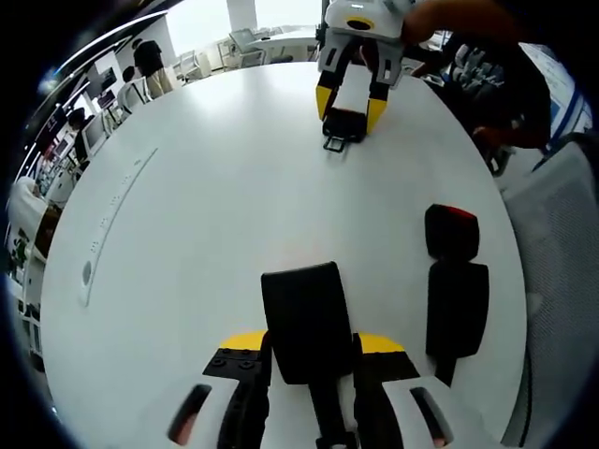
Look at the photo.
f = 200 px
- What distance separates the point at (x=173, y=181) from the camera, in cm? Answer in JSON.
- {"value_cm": 20.3}
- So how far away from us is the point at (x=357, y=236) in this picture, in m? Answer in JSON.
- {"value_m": 0.160}
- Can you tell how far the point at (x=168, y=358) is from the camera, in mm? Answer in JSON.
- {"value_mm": 115}
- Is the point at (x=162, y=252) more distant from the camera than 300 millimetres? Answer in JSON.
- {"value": false}
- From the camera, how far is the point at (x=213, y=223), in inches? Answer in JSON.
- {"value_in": 6.7}
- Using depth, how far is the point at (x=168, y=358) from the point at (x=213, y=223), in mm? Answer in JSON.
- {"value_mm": 135}
